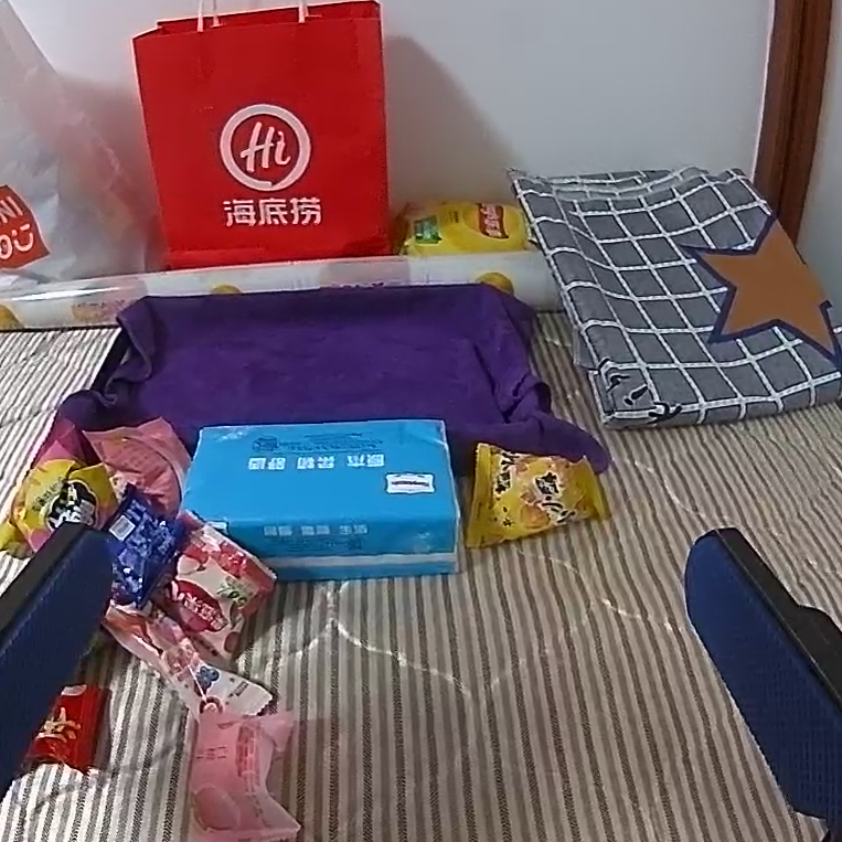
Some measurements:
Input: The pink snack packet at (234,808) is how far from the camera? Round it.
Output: I'd say 24 cm.
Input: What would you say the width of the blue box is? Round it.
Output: Roughly 9 cm.
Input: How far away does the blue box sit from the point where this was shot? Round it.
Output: That's 36 cm.
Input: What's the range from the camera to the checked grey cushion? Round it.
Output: Close to 57 cm.
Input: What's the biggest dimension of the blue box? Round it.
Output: That's around 15 cm.
